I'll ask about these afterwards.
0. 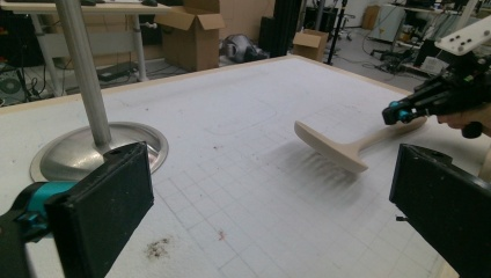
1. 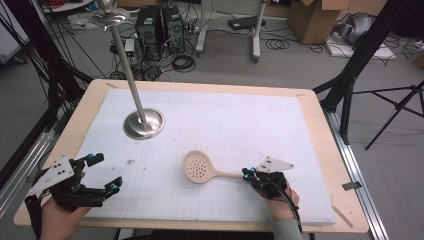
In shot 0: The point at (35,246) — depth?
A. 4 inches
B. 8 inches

B. 8 inches

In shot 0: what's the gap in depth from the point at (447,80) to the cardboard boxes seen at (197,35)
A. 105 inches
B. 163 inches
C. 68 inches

C. 68 inches

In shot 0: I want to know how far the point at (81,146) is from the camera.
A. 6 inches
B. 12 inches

B. 12 inches

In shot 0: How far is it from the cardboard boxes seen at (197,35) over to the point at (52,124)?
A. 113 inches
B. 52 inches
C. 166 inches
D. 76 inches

D. 76 inches

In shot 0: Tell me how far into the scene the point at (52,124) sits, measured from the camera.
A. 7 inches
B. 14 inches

B. 14 inches

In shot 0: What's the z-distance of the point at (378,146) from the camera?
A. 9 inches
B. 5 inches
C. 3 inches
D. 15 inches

D. 15 inches

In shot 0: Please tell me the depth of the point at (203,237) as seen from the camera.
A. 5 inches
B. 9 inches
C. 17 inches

B. 9 inches

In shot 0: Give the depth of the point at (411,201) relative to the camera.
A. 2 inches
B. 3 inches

B. 3 inches

